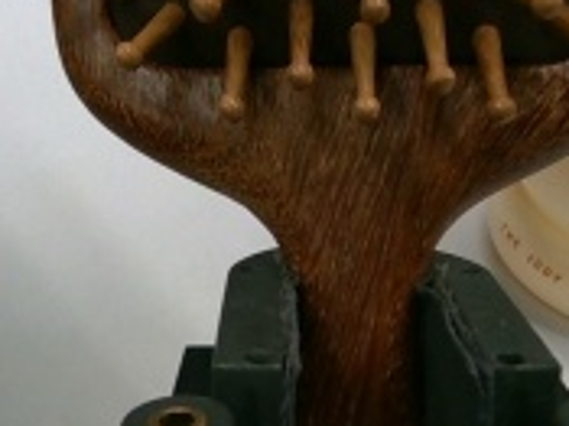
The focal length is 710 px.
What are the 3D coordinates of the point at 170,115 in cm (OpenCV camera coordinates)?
(-1.4, -1.2, 8.7)

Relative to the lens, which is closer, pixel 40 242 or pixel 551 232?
pixel 551 232

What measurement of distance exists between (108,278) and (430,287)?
0.19 metres

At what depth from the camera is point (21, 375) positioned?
22.0 centimetres

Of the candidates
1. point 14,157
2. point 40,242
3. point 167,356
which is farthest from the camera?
point 14,157

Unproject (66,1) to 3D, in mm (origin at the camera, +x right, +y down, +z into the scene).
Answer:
(-27, -26, 89)

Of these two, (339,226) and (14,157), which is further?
(14,157)

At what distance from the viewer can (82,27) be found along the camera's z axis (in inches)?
3.45

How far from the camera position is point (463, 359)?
0.07 metres

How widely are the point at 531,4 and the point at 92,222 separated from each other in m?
0.22

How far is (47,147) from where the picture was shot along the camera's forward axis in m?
0.31

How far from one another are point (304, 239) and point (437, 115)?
0.85 inches

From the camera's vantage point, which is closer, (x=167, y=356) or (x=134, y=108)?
(x=134, y=108)

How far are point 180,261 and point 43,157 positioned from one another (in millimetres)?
86

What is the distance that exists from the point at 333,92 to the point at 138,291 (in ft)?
0.59

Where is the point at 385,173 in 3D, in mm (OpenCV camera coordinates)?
(12, -5, 85)

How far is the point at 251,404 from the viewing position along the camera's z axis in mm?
71

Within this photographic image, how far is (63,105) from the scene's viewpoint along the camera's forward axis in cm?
33.4

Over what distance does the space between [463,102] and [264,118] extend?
0.02m

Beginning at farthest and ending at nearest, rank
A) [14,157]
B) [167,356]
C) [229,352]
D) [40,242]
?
[14,157], [40,242], [167,356], [229,352]

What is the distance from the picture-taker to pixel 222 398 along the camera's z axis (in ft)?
0.23

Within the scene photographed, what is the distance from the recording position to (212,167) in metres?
0.09

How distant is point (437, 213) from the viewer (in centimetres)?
8.6
